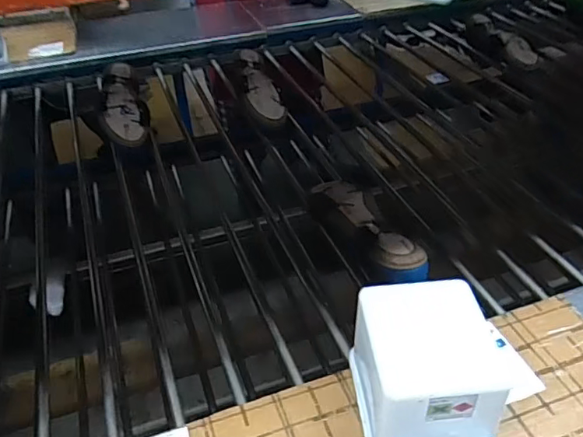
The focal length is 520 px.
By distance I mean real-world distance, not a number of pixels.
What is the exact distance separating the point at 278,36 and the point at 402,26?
33.2 cm

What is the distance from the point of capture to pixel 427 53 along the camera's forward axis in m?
1.31

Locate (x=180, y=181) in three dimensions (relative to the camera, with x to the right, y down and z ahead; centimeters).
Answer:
(-28.0, -9.3, 131.6)

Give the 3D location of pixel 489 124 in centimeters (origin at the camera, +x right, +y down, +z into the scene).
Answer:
(39.4, -18.8, 103.8)

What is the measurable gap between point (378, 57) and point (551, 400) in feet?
3.37

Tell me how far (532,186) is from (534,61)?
1.373 feet

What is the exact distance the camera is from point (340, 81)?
120.2cm

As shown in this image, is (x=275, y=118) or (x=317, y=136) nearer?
(x=275, y=118)

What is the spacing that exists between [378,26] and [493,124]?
51.7 centimetres

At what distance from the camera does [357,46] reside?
1336mm

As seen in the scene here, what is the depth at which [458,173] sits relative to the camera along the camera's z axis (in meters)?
0.96

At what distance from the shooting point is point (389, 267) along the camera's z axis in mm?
609

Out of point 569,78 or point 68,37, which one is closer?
point 569,78

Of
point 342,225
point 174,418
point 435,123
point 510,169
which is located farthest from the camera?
point 435,123

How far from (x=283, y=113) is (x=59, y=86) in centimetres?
53.3

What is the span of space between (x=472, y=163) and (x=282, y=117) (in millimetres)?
366

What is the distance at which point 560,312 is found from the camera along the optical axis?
1.820 feet

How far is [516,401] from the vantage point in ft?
1.55

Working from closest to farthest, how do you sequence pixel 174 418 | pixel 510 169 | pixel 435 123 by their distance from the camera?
pixel 174 418 → pixel 510 169 → pixel 435 123

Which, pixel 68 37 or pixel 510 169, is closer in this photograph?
pixel 510 169

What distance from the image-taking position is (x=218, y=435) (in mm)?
460

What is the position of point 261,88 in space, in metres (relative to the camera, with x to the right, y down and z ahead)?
(-0.057, -0.250, 1.002)

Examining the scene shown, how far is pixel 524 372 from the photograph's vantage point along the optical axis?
49.6 centimetres
